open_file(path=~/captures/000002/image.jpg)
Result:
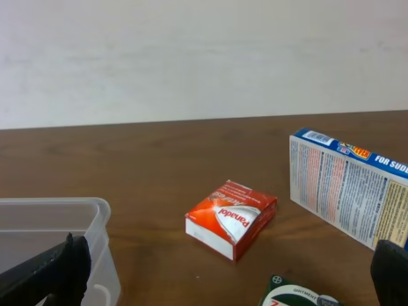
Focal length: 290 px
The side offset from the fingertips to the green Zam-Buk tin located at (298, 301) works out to 2.1 in to the right.
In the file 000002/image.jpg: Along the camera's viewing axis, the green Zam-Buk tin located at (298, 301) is 8.9 in out.
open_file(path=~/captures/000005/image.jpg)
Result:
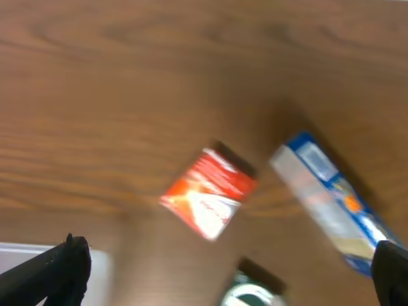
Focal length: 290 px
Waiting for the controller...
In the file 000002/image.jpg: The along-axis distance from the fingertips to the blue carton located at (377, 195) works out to 6.1 in.
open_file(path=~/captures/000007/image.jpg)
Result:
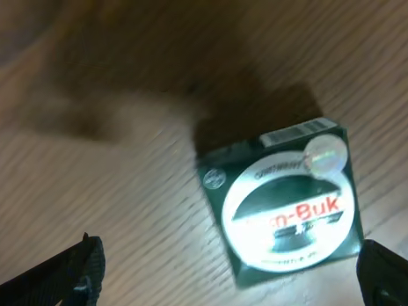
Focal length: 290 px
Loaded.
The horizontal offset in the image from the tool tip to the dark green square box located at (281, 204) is 0.8 in to the right.
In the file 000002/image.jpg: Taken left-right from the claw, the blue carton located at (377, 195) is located 5.4 in to the right.
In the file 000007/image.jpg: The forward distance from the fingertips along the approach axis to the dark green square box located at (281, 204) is 1.0 in.
